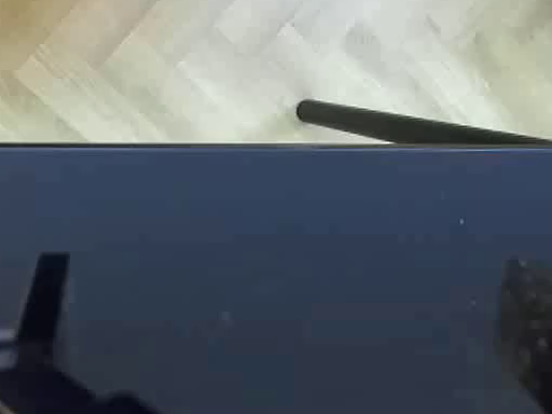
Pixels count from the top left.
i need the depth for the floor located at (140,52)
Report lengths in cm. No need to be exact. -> ~127 cm.
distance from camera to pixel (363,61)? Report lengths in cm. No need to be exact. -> ~142 cm.
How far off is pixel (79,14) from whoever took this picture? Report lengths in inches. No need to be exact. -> ~48 in.
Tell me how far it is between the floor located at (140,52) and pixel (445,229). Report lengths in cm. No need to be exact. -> ~78 cm.
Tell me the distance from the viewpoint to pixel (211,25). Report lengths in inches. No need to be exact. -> ~52 in.
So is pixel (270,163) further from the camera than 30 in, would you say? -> No.
